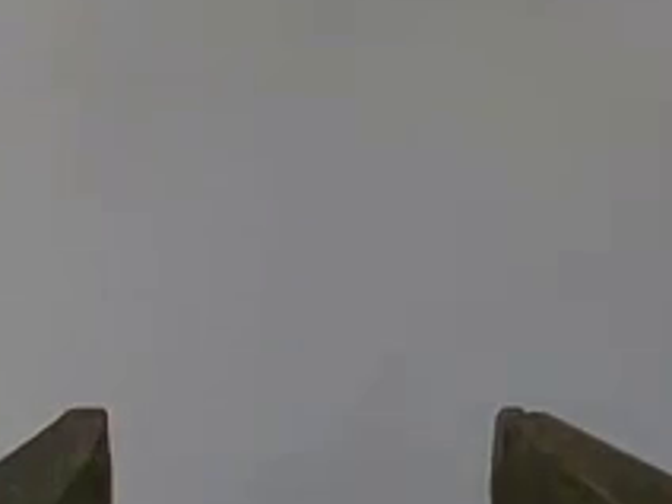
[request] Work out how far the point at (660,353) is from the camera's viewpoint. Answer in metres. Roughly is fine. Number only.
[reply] 0.21
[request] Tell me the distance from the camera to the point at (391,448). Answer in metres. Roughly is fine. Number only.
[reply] 0.21
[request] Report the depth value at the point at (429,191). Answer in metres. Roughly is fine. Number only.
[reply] 0.22
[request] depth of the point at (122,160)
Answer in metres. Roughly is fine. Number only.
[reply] 0.23
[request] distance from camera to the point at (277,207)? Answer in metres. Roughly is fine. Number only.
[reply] 0.22
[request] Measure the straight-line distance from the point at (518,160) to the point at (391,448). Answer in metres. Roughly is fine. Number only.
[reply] 0.07
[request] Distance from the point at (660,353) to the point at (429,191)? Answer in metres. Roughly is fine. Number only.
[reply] 0.06
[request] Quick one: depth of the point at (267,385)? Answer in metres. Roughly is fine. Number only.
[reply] 0.21
